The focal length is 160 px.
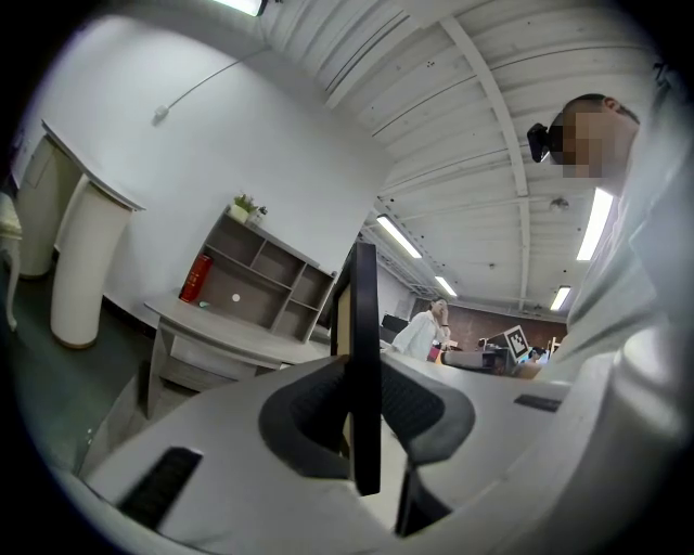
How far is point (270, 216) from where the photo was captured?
1.046 meters

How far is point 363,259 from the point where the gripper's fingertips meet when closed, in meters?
0.065

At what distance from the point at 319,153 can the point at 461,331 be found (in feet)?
17.989

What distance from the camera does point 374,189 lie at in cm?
156.5

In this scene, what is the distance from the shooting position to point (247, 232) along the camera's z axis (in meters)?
0.929

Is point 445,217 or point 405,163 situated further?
point 445,217

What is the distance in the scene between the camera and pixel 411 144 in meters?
1.437

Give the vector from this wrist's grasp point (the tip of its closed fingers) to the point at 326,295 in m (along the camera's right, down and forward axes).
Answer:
(-0.208, 0.099, 1.111)

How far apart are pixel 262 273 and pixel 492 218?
2.688 metres

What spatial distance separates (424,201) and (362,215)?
1227 millimetres

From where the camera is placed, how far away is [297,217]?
1.160 meters

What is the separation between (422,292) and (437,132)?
469.7 centimetres

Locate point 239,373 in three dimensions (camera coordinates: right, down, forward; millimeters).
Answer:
(-800, 689, 905)

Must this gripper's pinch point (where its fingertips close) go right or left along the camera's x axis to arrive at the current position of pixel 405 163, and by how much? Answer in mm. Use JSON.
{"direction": "right", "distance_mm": 617}

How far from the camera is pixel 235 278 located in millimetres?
945

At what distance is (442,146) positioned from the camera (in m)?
1.288

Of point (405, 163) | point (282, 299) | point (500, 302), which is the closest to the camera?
point (282, 299)

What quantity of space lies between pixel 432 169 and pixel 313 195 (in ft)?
4.691

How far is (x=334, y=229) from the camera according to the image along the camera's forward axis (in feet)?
4.441

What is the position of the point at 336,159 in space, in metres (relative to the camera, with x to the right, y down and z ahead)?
(-0.150, -1.041, 1.287)

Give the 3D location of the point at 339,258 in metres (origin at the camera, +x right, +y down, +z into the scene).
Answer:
(-0.117, -0.147, 1.408)

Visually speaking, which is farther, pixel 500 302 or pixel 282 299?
pixel 500 302

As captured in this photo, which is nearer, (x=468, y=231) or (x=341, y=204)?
(x=341, y=204)

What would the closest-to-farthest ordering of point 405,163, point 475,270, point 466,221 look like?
point 405,163 → point 466,221 → point 475,270

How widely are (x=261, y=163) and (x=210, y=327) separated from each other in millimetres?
1114

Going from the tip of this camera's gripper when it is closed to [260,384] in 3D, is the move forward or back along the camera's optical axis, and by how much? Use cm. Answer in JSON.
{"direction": "back", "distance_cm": 5.2}

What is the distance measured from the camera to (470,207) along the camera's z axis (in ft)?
5.904
